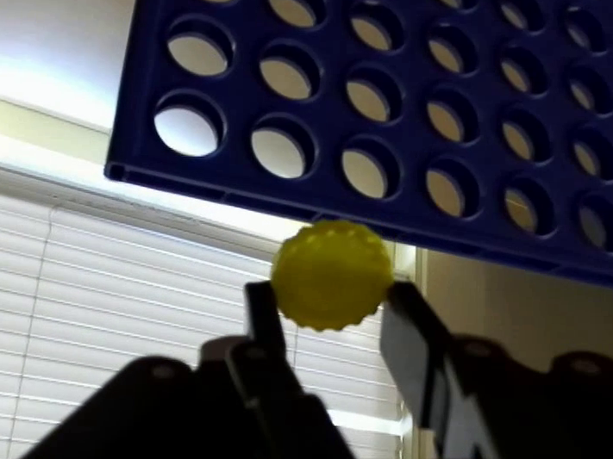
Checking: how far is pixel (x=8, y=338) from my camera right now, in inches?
The depth is 24.7 in.
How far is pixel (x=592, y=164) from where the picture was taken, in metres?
0.291 m from the camera.
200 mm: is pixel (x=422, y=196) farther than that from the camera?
Yes.
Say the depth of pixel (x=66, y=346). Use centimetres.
It's 65.7 cm away.
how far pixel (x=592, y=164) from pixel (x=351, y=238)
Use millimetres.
Approximately 173 mm.
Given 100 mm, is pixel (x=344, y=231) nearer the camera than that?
No.
